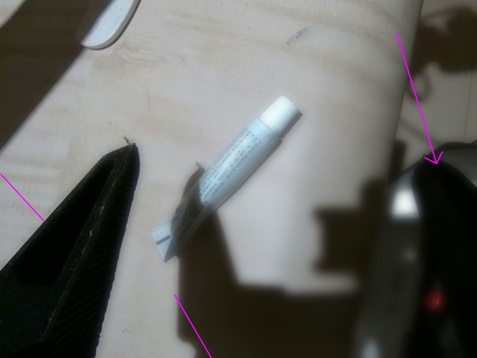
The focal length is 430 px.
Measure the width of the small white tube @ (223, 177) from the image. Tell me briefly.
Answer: It measures about 13 millimetres.
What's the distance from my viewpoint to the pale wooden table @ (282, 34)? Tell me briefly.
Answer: Maybe 169 millimetres.
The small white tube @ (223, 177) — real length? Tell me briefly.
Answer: I'd put the small white tube @ (223, 177) at 75 millimetres.
